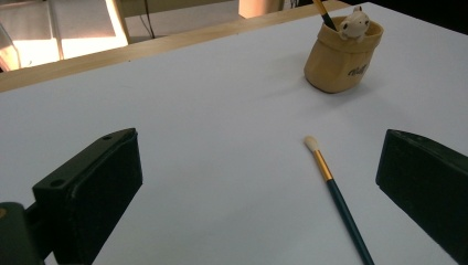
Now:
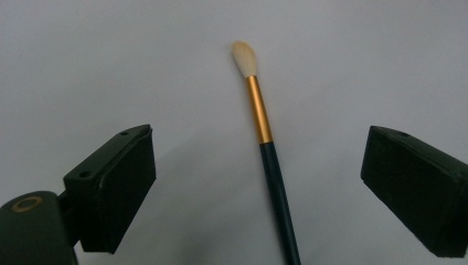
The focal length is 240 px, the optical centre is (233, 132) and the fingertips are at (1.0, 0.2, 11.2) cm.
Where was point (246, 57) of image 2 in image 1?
[312, 142]
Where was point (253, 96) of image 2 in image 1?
[318, 159]
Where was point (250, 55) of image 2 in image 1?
[313, 141]
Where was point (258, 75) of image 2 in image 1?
[320, 149]
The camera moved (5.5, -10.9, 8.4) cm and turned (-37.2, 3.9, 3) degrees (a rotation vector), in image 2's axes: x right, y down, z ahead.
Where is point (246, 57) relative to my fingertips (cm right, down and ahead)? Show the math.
Same point in image 1: (312, 142)
Lens distortion: small
Corrected for the turn = (312, 142) rotated by (37.2, -3.9, -3) degrees = (305, -38)
Disparity in y = -38 - 57 = -95 px
Pixels from centre = -38 - 132 = -170 px
Depth = (focal length · move down - pixels from centre · move ahead) / disparity = (240 · (-10.9) - (-170) · 8.4) / (-95) = (-2616 - (-1428)) / (-95) = -1188 / (-95) = 12.5 cm
Right of the camera = (x - centre x) · depth / focal length = (246 - 233) · 12.5 / 240 = 0.7 cm
Down from the camera = (y - centre y) · depth / focal length = (57 - 132) · 12.5 / 240 = -3.9 cm
From the fingertips = (right, down, depth) - fingertips = (0.7, -3.9, 12.5) - (1.0, 0.2, 11.2) = (-0.3, -4.1, 1.3) cm
Between the fingers? no
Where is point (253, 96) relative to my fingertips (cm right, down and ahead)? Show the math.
Same point in image 1: (318, 159)
Lens distortion: small
Corrected for the turn = (318, 159) rotated by (37.2, -3.9, -3) degrees = (308, -15)
Disparity in y = -15 - 96 = -111 px
Pixels from centre = -15 - 132 = -147 px
Depth = (focal length · move down - pixels from centre · move ahead) / disparity = (240 · (-10.9) - (-147) · 8.4) / (-111) = (-2616 - (-1234.8)) / (-111) = -1381.2 / (-111) = 12.4 cm
Right of the camera = (x - centre x) · depth / focal length = (253 - 233) · 12.4 / 240 = 1.0 cm
Down from the camera = (y - centre y) · depth / focal length = (96 - 132) · 12.4 / 240 = -1.9 cm
From the fingertips = (right, down, depth) - fingertips = (1.0, -1.9, 12.4) - (1.0, 0.2, 11.2) = (0.0, -2.1, 1.2) cm
Between the fingers? no
